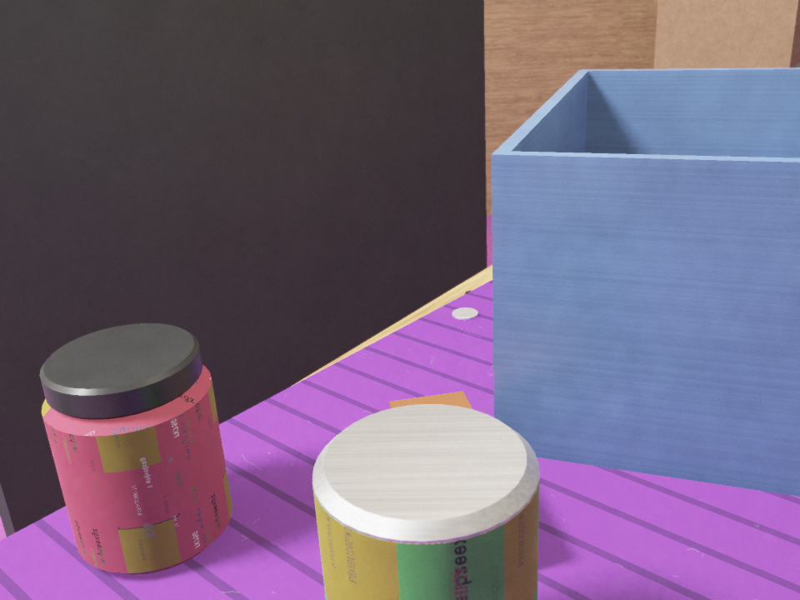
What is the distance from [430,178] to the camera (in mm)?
1074

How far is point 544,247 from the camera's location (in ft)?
1.31

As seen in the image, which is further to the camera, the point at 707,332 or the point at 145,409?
the point at 707,332

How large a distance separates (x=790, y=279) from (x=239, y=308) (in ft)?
1.92

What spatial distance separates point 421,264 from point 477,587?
2.845ft

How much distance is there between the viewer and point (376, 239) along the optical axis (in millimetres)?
1004

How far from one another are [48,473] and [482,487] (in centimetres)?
56.5

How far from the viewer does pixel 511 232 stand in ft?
1.32

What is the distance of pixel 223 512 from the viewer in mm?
393

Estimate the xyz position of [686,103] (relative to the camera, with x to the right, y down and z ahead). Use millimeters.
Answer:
(222, -152, 623)

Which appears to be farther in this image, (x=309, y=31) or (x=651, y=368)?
(x=309, y=31)

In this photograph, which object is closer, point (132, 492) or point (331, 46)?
point (132, 492)

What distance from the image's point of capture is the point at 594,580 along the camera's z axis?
358 millimetres

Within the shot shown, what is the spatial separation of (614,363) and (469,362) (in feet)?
0.52

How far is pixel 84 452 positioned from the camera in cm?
34.5

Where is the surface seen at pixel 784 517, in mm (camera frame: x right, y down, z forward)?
(187, 106, 390)

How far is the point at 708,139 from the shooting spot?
2.059 ft
